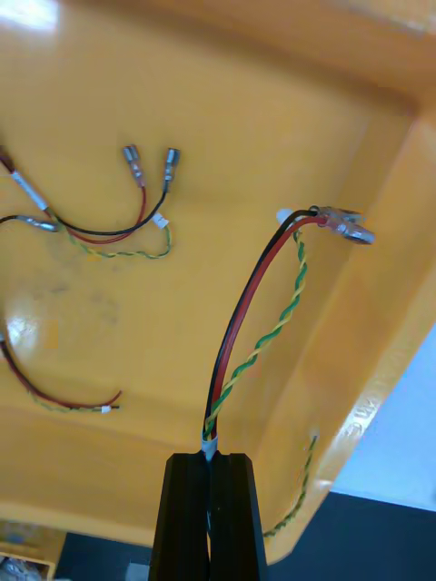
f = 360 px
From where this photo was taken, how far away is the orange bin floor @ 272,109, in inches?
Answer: Estimated at 7.0 in.
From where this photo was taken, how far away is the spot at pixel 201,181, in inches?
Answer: Estimated at 7.6 in.
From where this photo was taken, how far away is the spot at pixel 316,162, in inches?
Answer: Estimated at 7.4 in.
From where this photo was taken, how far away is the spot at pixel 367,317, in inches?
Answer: Estimated at 7.1 in.
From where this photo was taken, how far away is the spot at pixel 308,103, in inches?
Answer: Estimated at 7.0 in.
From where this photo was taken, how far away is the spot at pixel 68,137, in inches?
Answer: Estimated at 7.3 in.
